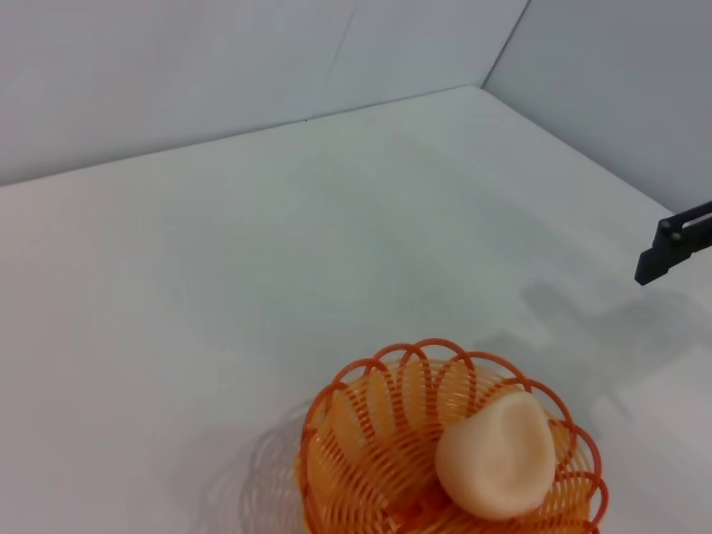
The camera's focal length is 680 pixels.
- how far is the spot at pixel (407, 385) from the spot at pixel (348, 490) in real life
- ~7.4 centimetres.
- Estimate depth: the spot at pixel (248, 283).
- ~42.9 centimetres.
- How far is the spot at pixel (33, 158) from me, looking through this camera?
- ~42.4 centimetres.
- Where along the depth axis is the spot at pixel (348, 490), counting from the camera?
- ~33.5 centimetres.
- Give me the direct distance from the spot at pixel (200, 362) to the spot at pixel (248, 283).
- ~7.7 centimetres.
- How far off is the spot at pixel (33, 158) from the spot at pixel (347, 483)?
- ~27.5 centimetres.
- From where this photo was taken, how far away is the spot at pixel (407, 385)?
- ~38.4 centimetres.
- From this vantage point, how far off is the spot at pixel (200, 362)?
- ~36.6 centimetres.
